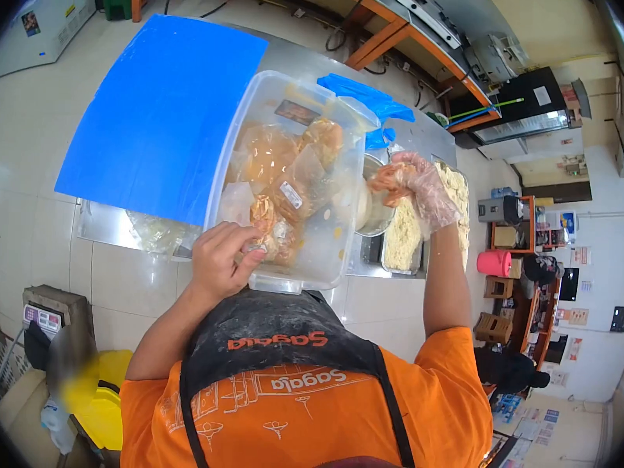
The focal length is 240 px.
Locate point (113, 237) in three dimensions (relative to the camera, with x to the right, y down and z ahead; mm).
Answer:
(-496, 9, 448)

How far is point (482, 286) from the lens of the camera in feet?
8.348

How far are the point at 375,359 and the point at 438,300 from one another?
0.212m

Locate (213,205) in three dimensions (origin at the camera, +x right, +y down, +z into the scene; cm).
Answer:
(-15.8, -4.5, 36.6)

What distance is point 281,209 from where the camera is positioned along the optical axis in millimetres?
610

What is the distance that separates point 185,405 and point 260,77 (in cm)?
53.1

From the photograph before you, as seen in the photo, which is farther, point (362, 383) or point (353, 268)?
point (353, 268)

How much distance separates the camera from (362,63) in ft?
4.993

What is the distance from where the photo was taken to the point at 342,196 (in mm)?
523

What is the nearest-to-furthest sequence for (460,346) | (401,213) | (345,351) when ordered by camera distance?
(345,351), (460,346), (401,213)

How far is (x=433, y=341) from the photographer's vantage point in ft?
1.168

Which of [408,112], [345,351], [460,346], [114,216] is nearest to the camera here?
[345,351]

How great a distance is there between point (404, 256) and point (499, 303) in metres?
3.272

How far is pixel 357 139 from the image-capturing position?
497mm

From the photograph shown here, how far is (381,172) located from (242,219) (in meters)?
0.267

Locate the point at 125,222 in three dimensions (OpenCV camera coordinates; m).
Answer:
(-0.452, -0.027, 0.454)

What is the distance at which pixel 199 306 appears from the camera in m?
0.318

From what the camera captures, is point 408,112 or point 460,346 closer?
point 460,346

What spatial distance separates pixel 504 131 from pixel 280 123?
107.55 inches

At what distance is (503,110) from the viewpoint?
4.900 feet

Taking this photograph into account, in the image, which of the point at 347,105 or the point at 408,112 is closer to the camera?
the point at 347,105

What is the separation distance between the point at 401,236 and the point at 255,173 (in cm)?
54.3

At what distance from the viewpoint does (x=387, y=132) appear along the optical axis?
0.827 m
